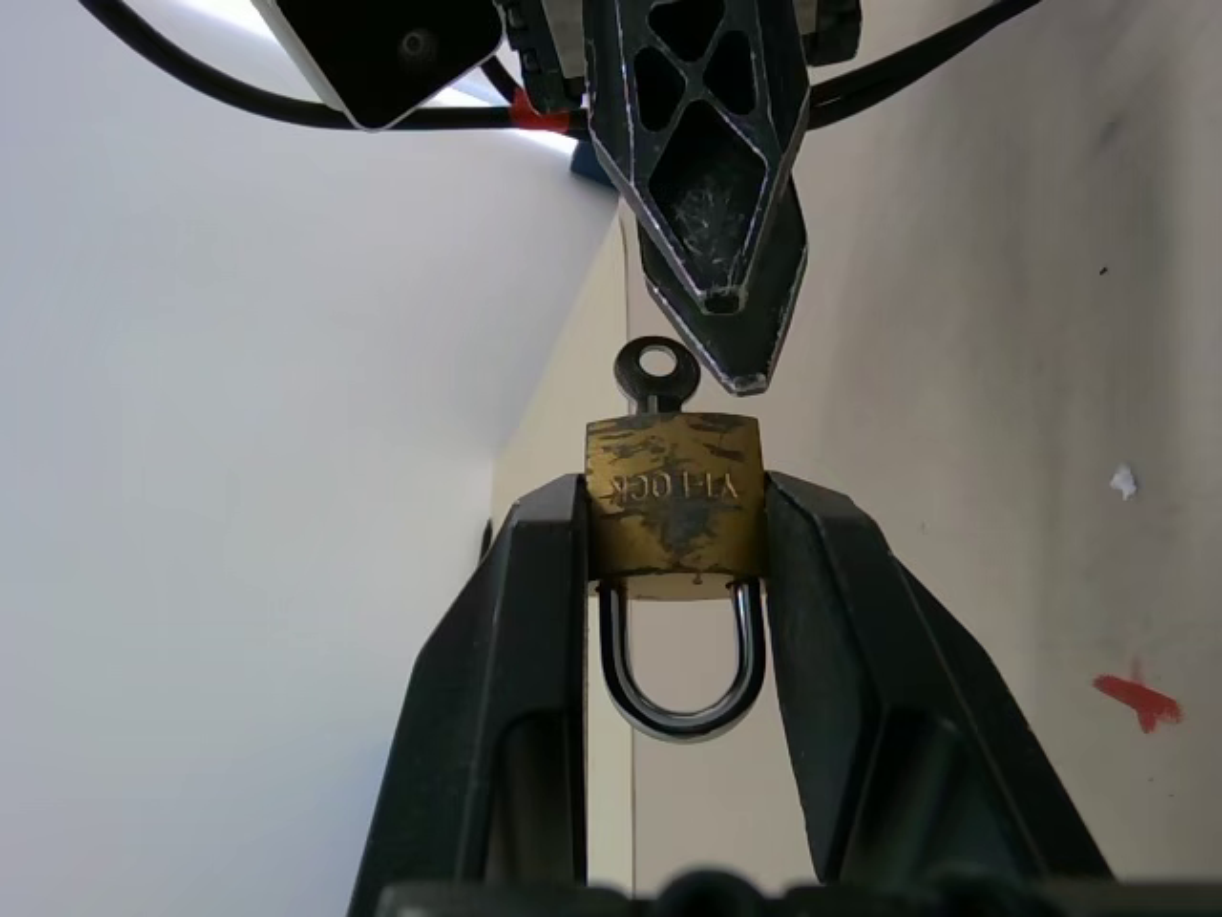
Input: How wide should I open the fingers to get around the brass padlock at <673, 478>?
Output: about 2.3 cm
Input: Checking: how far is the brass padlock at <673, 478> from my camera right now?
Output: about 9.5 cm
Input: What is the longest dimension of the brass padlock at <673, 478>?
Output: about 3.5 cm
